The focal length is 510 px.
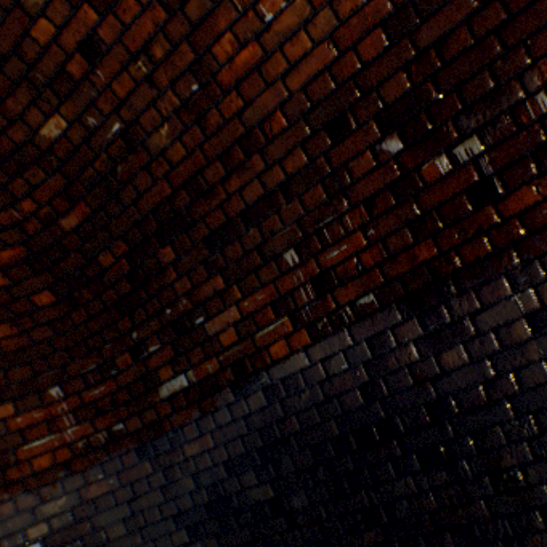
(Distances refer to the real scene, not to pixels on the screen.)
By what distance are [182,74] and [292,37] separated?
0.57 metres

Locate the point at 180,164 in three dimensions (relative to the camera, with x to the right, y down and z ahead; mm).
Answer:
(-436, -531, 2760)

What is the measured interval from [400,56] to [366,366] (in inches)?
52.0

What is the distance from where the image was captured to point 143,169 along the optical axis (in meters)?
2.87

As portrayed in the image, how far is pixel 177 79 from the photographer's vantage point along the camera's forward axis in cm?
258

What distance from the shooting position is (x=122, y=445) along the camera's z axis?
3340mm

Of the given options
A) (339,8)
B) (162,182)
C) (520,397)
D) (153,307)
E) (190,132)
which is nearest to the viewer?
(520,397)

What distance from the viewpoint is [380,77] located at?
2.15m

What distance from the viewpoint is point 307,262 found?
2480 millimetres

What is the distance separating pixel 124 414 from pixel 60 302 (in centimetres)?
80

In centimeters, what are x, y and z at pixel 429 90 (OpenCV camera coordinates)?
(63, -73, 205)

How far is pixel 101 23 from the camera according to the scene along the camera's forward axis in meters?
2.57

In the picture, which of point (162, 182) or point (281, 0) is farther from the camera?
point (162, 182)

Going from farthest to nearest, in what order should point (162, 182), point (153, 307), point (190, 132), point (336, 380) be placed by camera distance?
point (153, 307) > point (162, 182) > point (190, 132) > point (336, 380)

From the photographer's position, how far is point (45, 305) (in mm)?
3457

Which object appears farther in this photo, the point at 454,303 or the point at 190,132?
the point at 190,132

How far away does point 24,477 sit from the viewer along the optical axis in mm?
3292

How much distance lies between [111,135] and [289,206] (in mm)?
1020

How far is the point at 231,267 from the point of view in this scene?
2742 millimetres

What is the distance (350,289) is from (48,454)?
2.26 meters

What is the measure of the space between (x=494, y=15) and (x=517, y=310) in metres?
1.10

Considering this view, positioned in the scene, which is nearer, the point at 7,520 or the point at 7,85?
the point at 7,85

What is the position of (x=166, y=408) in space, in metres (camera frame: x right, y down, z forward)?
(-0.61, 0.81, 3.14)
